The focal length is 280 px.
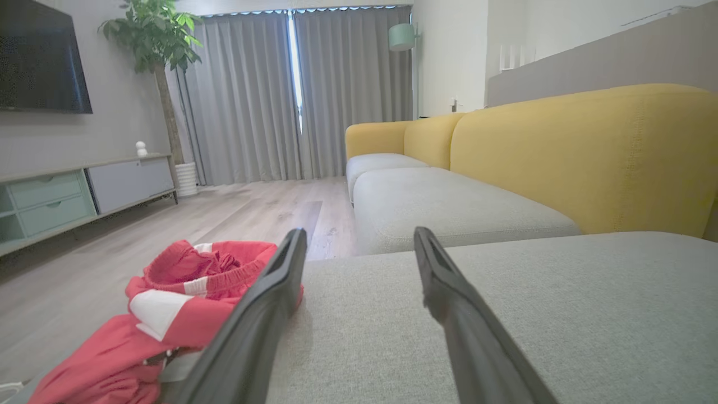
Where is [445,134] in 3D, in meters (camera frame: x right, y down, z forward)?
(0.556, -0.515, 1.769)

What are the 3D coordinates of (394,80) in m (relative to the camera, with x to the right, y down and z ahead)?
(0.467, -1.752, 3.578)

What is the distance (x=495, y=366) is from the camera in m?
0.06

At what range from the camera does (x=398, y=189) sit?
1044 mm

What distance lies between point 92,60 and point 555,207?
11.014 feet

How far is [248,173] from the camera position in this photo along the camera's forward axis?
3.76 m

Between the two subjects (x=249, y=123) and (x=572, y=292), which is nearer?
(x=572, y=292)

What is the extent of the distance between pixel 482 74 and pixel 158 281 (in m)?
2.12

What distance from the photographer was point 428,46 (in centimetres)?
283.6

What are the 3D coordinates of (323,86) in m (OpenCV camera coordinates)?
(-0.460, -1.649, 3.532)

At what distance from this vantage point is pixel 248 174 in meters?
3.77

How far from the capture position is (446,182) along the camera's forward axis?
1134 mm

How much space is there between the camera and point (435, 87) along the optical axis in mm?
2759

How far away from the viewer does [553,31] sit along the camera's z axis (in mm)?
1522

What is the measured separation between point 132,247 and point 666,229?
2.38 meters

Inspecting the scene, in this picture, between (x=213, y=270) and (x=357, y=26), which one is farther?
(x=357, y=26)

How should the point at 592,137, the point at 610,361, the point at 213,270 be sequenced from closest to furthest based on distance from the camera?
1. the point at 610,361
2. the point at 213,270
3. the point at 592,137

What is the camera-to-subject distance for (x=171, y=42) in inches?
101.17

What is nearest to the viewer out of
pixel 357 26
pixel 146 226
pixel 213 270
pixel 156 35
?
pixel 213 270

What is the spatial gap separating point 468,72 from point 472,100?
0.23 metres

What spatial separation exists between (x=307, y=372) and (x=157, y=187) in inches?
111.05

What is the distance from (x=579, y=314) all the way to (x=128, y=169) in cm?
273.2

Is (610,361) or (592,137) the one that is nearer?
(610,361)
